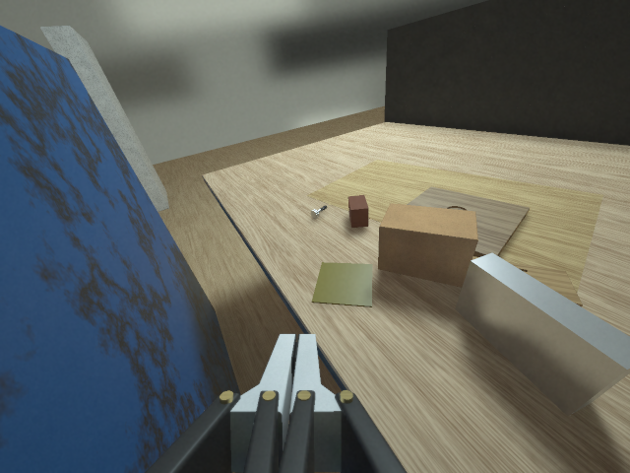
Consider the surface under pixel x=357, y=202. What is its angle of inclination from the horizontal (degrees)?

0

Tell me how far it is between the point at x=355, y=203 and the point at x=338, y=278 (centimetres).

16

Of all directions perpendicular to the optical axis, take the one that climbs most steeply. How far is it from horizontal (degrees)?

55

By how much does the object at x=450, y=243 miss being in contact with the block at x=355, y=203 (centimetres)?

6

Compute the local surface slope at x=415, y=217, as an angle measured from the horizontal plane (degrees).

0

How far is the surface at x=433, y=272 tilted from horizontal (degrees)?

90

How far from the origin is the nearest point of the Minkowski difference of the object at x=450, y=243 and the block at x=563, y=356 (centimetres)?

2

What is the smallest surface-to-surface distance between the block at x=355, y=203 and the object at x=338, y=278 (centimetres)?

10

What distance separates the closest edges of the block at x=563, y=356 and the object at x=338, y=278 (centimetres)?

9

